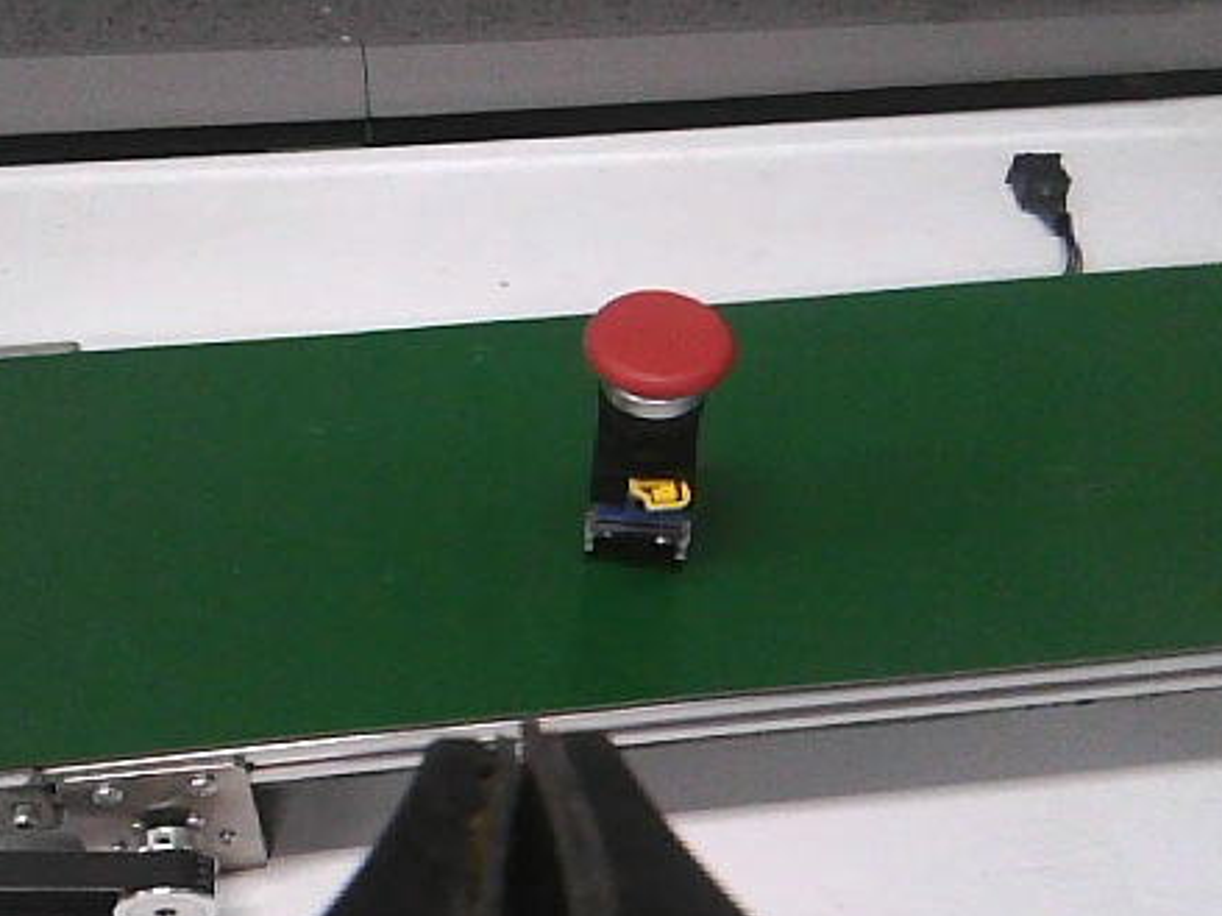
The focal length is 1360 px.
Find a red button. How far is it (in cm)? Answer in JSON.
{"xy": [655, 343], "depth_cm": 34.8}
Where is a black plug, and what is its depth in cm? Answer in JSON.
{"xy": [1039, 182], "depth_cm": 59.1}
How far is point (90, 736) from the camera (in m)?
0.362
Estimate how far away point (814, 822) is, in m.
0.426
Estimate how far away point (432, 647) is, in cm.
38.1
